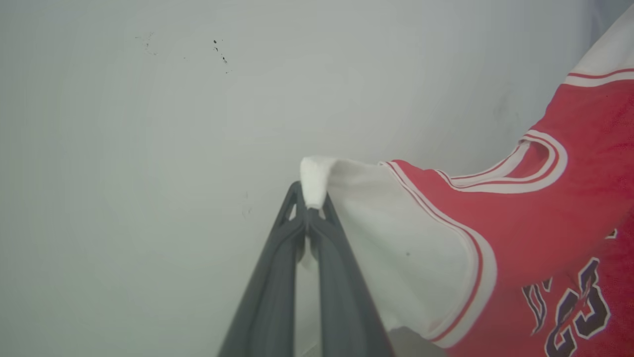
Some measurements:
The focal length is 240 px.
**What's the camera's distance to the pale wall seen at (x=149, y=124)? Round it.**
around 36 cm

**Estimate the distance between the camera and the point at (x=386, y=108). Round it.**
around 48 cm

**How far back from the lens is the point at (x=49, y=138)? Round it.**
around 31 cm

**Depth reading at the point at (x=170, y=82)? Round it.**
around 35 cm

**Of the point at (x=447, y=47) and the point at (x=56, y=233), which is a longer way from the camera?**
the point at (x=447, y=47)

**What distance is there between the pale wall seen at (x=149, y=124) and the point at (x=447, y=47)? Round it.**
around 56 cm

